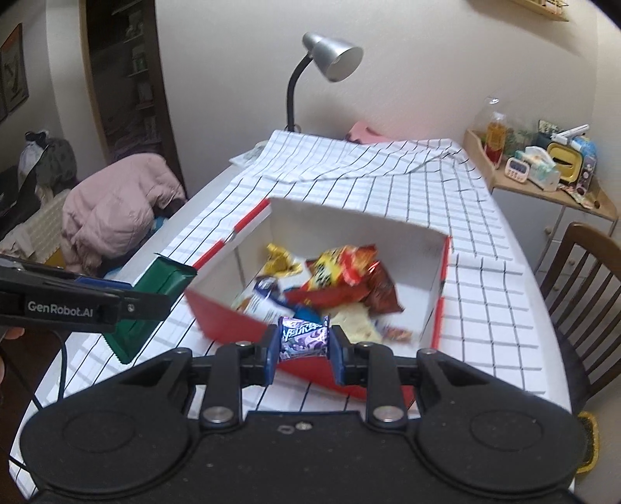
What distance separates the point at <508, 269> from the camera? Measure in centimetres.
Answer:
42.5 centimetres
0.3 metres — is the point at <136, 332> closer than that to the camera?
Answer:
yes
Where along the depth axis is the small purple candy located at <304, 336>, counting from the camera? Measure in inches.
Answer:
5.8 inches
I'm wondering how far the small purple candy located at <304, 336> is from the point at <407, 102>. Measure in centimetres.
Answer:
104.6 centimetres
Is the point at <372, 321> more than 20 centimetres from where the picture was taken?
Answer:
yes
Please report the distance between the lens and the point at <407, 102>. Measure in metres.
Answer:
0.894 metres
